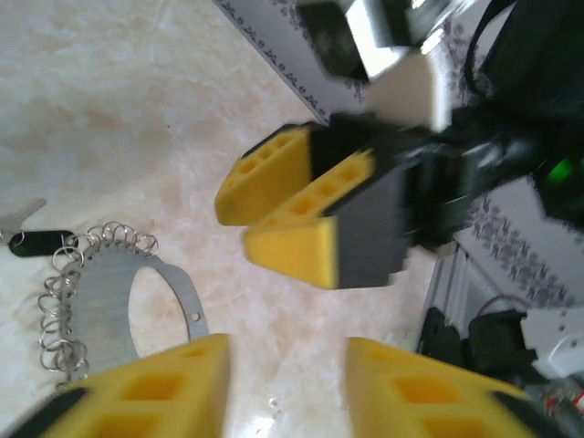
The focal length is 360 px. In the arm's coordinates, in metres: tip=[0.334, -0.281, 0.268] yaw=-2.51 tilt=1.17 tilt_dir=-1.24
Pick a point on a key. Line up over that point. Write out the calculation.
Key: at (29, 241)
Going straight down, the gripper lands at: (89, 428)
Offset right in the image ≈ -0.086 m
Offset up in the image ≈ 0.128 m
Image right, in the arm's axes = (cos(yaw), sin(yaw)) = (cos(-2.51), sin(-2.51)) = (-0.807, -0.590)
Image up, in the arm's axes = (-sin(yaw), cos(yaw)) = (0.590, -0.807)
Move = offset right · image right + offset up · image up = -0.086 · (-0.807, -0.590) + 0.128 · (0.590, -0.807) = (0.145, -0.053) m
Goal = tip + move = (0.334, -0.281) + (0.145, -0.053) = (0.479, -0.334) m
Distance to move = √(0.145² + (-0.053)²) = 0.154 m
Lined up before the move (within 0.02 m)? 0.154 ≥ 0.02, so no
